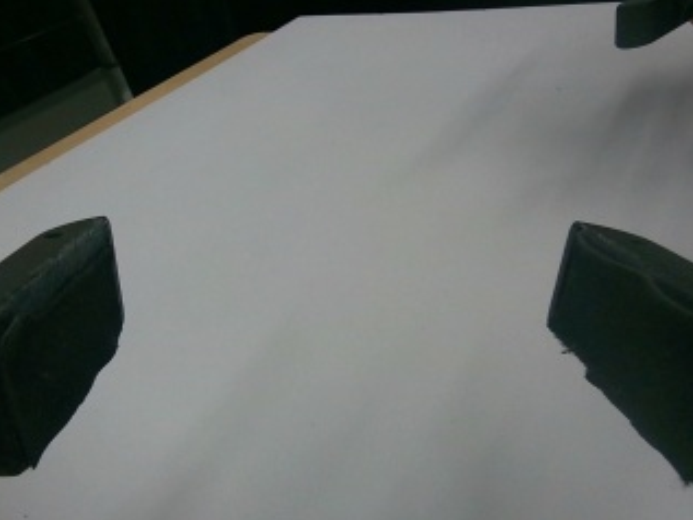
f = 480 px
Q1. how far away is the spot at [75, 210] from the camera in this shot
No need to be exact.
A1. 34 centimeters

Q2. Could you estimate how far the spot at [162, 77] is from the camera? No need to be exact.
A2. 226 centimeters

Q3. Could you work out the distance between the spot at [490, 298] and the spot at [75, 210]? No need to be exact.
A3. 30 centimeters

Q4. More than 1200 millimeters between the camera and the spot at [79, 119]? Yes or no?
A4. Yes

